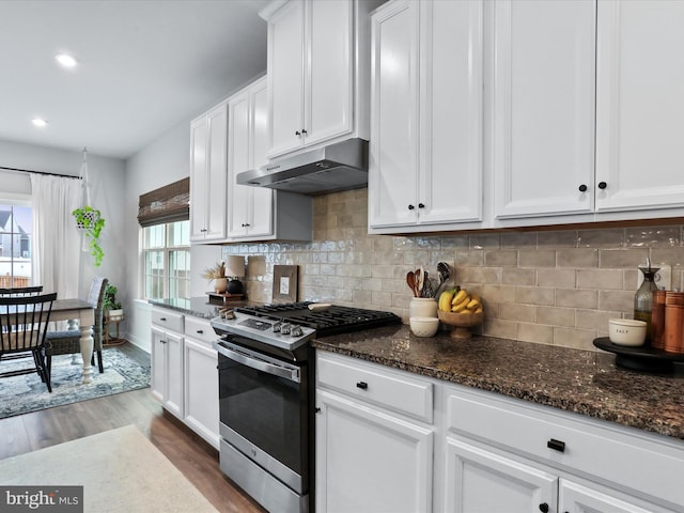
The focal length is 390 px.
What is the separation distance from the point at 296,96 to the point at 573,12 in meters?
1.36

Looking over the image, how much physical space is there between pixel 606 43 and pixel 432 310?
1.19 meters

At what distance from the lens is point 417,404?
1.32 metres

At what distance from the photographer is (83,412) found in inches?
127

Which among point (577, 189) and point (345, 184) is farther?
point (345, 184)

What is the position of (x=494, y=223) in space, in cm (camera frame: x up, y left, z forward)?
(12, -58, 148)

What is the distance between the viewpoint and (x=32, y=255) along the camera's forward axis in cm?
523

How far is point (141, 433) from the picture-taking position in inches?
112

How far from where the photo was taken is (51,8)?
2406mm

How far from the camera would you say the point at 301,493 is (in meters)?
1.74

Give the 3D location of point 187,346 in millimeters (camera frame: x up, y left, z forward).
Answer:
(-633, 1082, 2727)

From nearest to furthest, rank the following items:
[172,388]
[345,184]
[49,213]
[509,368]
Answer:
[509,368], [345,184], [172,388], [49,213]

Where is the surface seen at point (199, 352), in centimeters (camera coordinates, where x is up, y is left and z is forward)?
(-64, 95, 259)

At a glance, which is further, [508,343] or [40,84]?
[40,84]

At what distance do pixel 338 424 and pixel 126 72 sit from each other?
3271mm

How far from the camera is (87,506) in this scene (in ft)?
6.59

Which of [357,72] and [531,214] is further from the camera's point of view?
[357,72]

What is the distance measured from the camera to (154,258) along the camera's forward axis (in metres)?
5.39

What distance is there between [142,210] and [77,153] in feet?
4.75

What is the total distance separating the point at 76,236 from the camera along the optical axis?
218 inches

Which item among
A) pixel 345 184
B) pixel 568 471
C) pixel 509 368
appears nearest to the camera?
pixel 568 471

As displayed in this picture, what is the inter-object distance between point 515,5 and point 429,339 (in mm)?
1326

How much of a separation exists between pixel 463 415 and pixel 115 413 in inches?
123
